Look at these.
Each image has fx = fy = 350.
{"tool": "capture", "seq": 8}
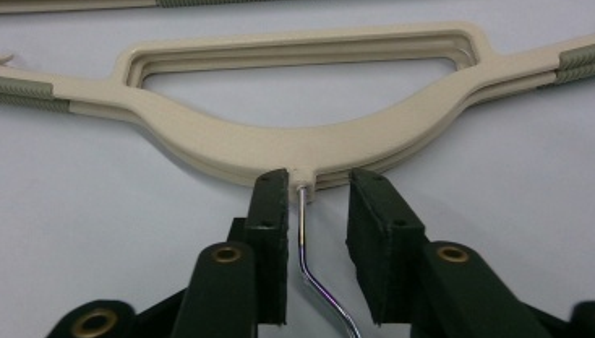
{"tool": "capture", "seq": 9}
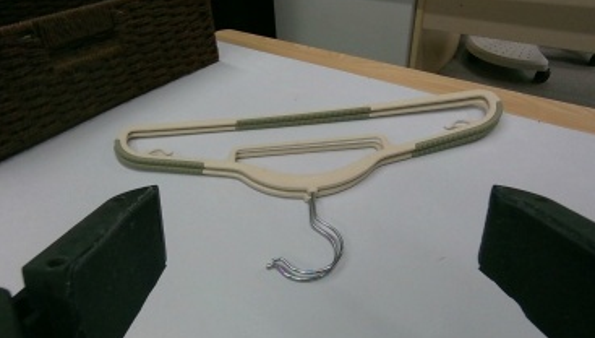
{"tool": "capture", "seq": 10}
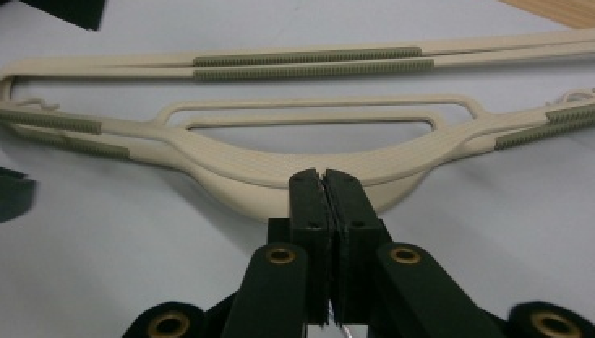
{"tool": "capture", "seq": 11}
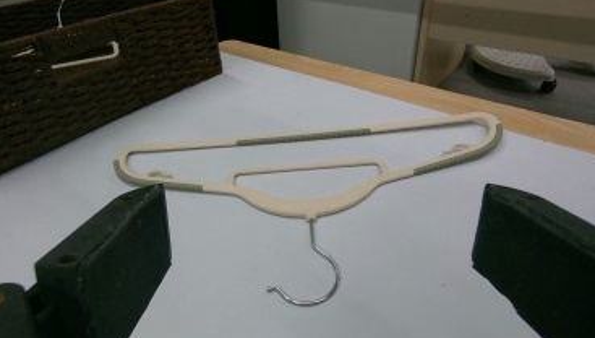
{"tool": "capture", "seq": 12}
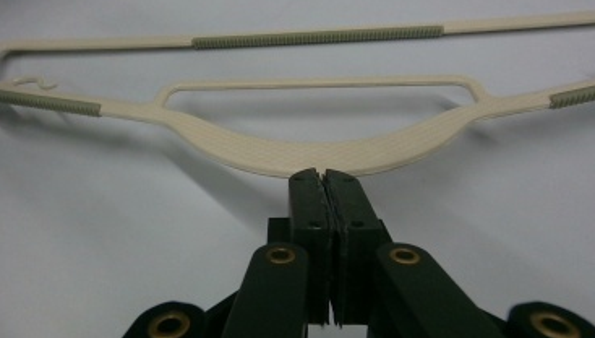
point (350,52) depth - 8.1 inches
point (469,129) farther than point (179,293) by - 1.3 inches
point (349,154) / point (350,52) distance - 4.2 inches
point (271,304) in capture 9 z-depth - 9.0 inches
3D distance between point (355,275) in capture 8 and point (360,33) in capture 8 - 4.1 inches
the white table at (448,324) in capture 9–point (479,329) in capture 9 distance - 0.7 inches
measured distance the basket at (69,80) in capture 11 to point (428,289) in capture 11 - 16.7 inches
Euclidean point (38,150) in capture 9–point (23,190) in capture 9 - 2.9 inches
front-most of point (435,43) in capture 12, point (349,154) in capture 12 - point (349,154) in capture 12
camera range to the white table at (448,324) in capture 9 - 8.3 inches
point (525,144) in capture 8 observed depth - 5.4 inches
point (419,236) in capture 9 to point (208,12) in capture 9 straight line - 16.9 inches
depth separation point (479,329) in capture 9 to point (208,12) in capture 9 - 11.9 inches
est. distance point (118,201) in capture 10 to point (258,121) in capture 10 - 3.5 inches
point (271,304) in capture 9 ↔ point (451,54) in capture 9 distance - 77.4 inches
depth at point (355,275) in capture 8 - 4.4 inches
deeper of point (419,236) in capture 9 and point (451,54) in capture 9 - point (451,54) in capture 9
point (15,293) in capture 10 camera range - 6.2 inches
